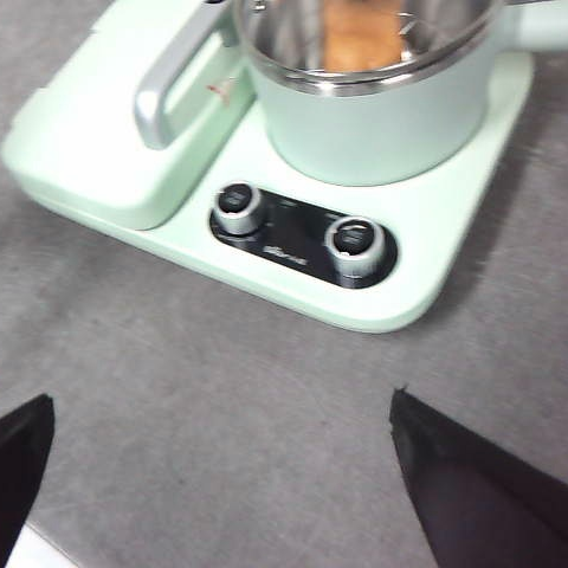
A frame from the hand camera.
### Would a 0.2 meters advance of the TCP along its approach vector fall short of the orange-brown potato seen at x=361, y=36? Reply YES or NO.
YES

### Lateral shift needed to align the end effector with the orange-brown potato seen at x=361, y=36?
8.4 centimeters to the right

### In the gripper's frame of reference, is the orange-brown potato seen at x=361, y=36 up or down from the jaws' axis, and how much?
9.3 centimeters up

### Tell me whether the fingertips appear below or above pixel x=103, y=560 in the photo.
above

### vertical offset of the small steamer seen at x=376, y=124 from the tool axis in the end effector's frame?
4.5 centimeters up

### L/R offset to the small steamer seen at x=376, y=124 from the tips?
9.2 centimeters to the right

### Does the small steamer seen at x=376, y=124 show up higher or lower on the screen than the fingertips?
higher

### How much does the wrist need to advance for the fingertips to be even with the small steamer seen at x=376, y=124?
22.5 centimeters

